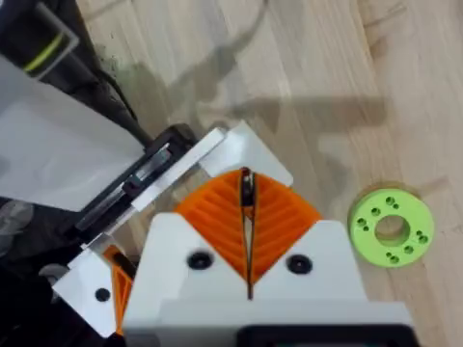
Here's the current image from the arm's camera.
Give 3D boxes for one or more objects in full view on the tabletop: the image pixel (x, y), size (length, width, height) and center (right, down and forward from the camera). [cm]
green ring: [365, 215], [9.0, 8.6, 2.1], [17.6, 5.9, 39.1] cm

